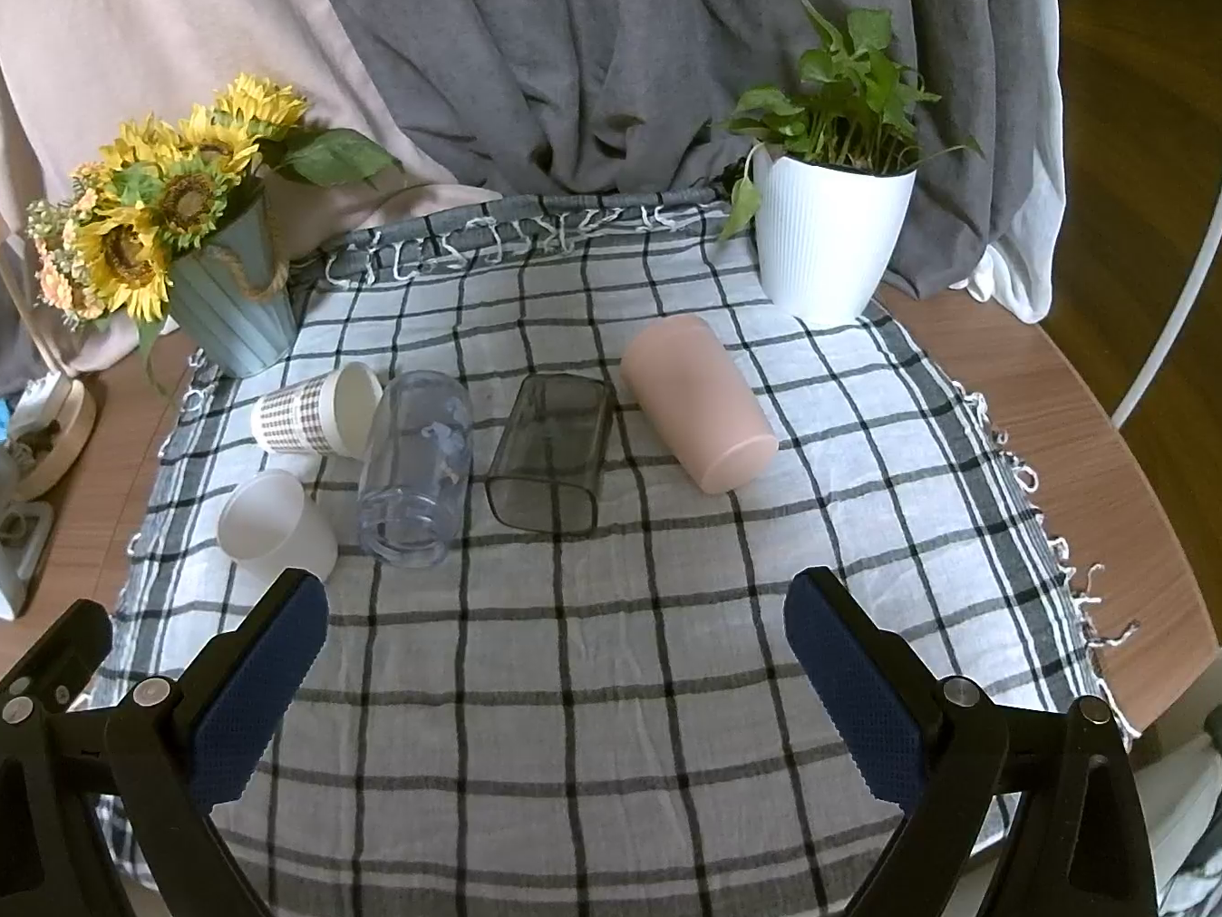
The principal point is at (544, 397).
**Where in 3D space is the pink cup, relative to the camera? Use the camera axes x forward, y left, z up and give the answer in inches.**
(13.7, -3.1, 1.0)

